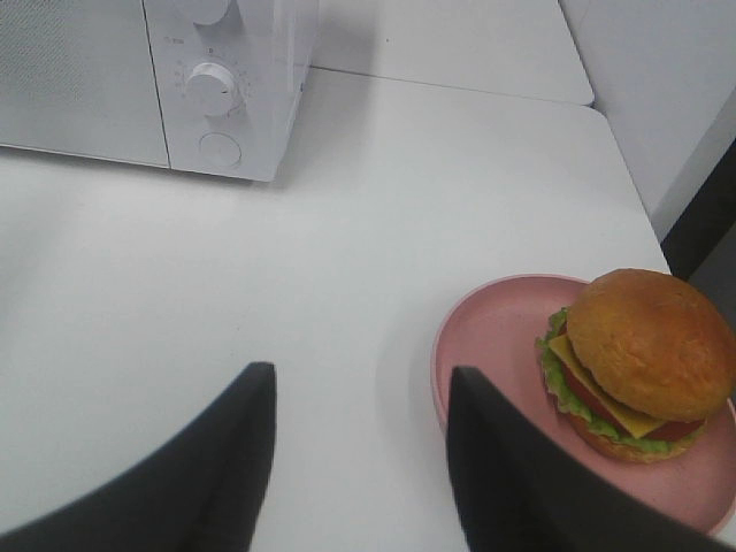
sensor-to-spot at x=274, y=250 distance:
18.9 inches
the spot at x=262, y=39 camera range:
16.6 inches
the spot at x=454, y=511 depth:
13.6 inches
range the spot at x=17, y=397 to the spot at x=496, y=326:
13.0 inches
